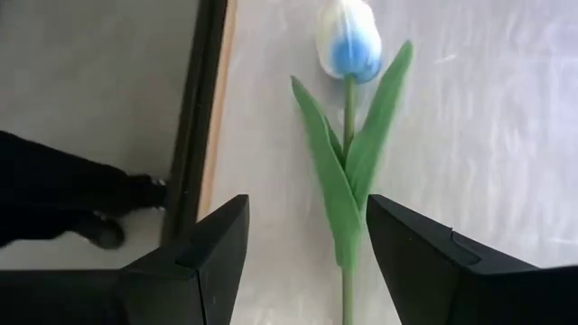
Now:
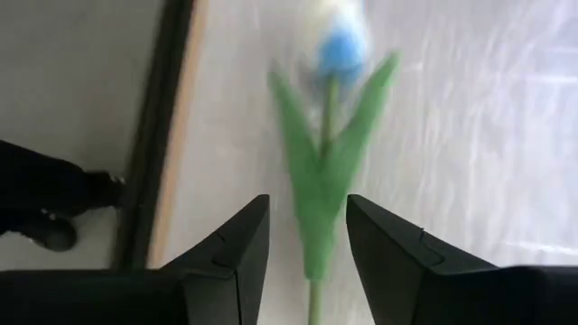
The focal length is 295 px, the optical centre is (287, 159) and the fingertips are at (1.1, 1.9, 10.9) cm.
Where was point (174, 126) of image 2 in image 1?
[214, 128]
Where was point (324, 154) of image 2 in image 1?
[346, 150]
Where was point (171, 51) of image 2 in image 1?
[207, 57]
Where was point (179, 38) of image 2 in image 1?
[214, 44]
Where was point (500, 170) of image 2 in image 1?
[523, 148]
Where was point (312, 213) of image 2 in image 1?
[339, 205]
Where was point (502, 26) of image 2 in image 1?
[522, 8]
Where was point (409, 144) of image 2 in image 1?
[430, 126]
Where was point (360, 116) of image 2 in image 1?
[380, 108]
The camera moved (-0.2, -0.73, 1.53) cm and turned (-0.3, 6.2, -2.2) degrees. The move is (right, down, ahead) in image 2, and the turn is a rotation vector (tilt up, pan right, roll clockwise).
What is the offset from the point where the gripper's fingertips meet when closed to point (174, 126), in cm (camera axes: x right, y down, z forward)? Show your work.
Same point in image 1: (214, 128)
Lens distortion: small
Without the rotation = (214, 128) rotated by (0.3, -6.2, 2.2) degrees = (180, 122)
Disparity in x = 180 - 174 = 6 px, too small to triangulate
Estimated depth ≈ 15.0 cm
Right of the camera = (x - centre x) × depth / focal length = (174 - 287) × 15.0 / 295 = -5.7 cm
Down from the camera = (y - centre y) × depth / focal length = (126 - 159) × 15.0 / 295 = -1.7 cm
Offset = (right, down, depth) - fingertips = (-5.7, -1.7, 15.0) - (1.1, 1.9, 10.9) = (-6.8, -3.6, 4.1) cm
Between the fingers? no
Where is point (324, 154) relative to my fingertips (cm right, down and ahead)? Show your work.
Same point in image 1: (346, 150)
Lens distortion: small, but the parallax is too slight for a reliable depth
Estimated depth ≈ 14.1 cm
Right of the camera = (x - centre x) × depth / focal length = (324 - 287) × 14.1 / 295 = 1.8 cm
Down from the camera = (y - centre y) × depth / focal length = (154 - 159) × 14.1 / 295 = -0.2 cm
Offset = (right, down, depth) - fingertips = (1.8, -0.2, 14.1) - (1.1, 1.9, 10.9) = (0.7, -2.1, 3.2) cm
Between the fingers? no
